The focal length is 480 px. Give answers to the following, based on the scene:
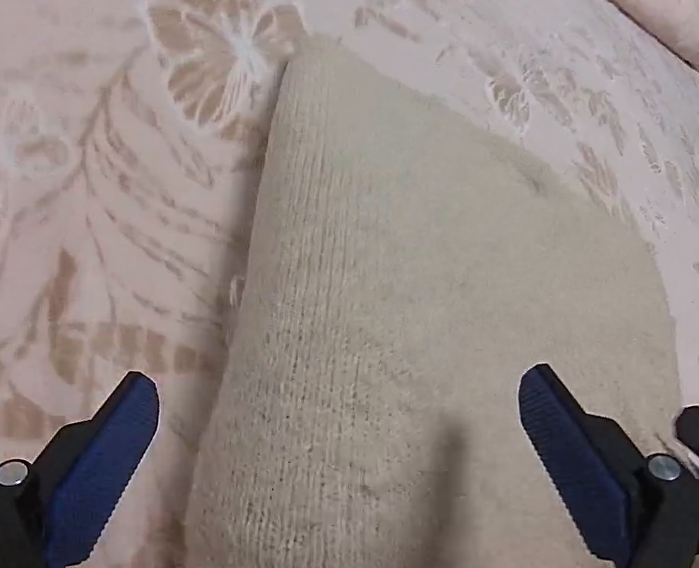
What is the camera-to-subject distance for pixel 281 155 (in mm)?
191

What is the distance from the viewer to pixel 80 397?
0.15 meters

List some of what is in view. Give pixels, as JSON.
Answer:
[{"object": "beige knitted garment", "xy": [400, 353]}]

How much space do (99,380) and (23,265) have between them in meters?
0.06

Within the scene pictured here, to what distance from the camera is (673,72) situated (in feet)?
3.09

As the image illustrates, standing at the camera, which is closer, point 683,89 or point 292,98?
point 292,98

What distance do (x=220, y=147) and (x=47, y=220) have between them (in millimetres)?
93

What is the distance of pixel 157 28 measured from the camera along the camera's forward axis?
0.23 metres

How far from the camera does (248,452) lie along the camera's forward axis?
0.13 metres

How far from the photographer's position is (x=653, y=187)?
478 millimetres

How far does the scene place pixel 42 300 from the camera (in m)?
0.15

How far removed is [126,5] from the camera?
22.2 centimetres

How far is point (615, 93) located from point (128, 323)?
25.74 inches

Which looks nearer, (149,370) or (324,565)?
(324,565)

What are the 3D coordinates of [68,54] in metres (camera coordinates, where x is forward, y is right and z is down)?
(0.193, -0.146, -0.116)

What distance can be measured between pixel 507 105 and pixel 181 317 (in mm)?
323

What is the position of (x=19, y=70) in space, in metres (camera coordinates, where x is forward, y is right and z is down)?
(0.176, -0.164, -0.102)
